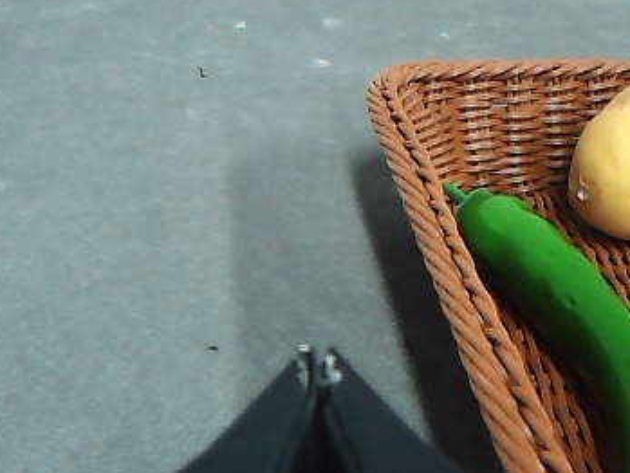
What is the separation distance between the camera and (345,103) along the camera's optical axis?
0.462 m

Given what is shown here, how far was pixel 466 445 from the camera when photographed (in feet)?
0.869

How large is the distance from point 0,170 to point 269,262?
14.3 cm

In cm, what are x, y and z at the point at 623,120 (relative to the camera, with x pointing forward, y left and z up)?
(32.5, -12.3, 4.6)

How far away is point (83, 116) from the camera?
434mm

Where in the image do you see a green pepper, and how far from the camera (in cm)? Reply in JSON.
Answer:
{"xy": [576, 320], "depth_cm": 27.0}

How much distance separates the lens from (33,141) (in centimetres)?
41.0

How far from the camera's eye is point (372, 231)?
36.1 centimetres

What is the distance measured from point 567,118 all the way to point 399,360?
154mm

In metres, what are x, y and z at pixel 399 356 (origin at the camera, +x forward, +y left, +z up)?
(0.297, -0.031, -0.043)

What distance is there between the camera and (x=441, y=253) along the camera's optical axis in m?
0.248

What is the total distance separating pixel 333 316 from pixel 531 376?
7.6 cm

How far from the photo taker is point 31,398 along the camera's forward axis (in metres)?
0.273

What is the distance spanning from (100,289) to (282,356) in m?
0.079

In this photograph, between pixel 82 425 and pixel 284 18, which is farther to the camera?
pixel 284 18

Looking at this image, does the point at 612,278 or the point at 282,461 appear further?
the point at 612,278

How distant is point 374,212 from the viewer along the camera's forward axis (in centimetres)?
37.4

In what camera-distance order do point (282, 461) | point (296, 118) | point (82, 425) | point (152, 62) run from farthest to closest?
point (152, 62)
point (296, 118)
point (82, 425)
point (282, 461)
